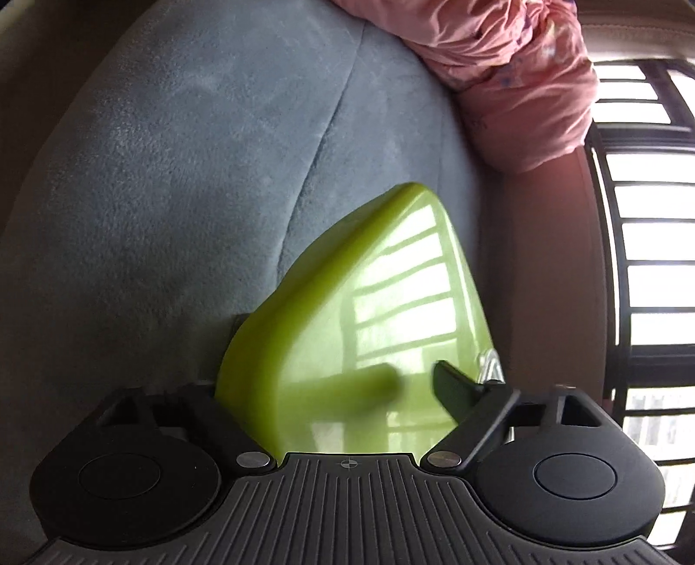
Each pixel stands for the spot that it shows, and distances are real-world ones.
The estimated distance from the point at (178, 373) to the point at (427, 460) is 190 millimeters.
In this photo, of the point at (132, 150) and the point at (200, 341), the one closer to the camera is the point at (132, 150).
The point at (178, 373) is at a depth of 198 millimeters.
